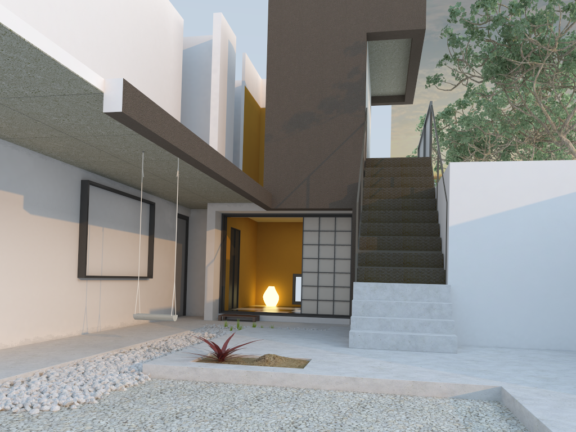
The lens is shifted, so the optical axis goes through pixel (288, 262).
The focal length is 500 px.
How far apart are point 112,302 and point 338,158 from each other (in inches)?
172

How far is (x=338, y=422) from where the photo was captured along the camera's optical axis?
3035 millimetres

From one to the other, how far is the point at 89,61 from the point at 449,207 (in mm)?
5088

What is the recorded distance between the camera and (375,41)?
9.19 m

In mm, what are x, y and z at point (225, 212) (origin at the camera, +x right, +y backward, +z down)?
(-1204, -9532, -960)

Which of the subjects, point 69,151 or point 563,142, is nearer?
point 69,151

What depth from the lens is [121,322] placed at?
760 cm

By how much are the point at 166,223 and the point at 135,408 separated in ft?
20.3

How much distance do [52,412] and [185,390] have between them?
97 centimetres

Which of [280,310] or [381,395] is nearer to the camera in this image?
[381,395]

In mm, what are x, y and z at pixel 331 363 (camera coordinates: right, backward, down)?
(389, -4486, 910)

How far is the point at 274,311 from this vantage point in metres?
10.0

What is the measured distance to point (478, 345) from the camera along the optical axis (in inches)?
236

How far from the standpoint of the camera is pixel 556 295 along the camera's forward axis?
5.86 meters

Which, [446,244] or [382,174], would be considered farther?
[382,174]

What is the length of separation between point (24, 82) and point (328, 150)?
223 inches

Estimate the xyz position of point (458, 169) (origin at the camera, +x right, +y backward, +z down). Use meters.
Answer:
(2.10, -6.12, -1.15)

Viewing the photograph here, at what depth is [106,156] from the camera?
577 centimetres

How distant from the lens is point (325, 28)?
8.67 m

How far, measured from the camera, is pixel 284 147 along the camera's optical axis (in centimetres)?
874

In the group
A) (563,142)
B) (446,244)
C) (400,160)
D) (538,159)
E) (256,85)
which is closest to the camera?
(446,244)

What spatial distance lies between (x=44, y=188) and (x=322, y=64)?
5.17 meters

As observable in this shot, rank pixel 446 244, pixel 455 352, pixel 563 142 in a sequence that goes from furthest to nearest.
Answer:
1. pixel 563 142
2. pixel 446 244
3. pixel 455 352
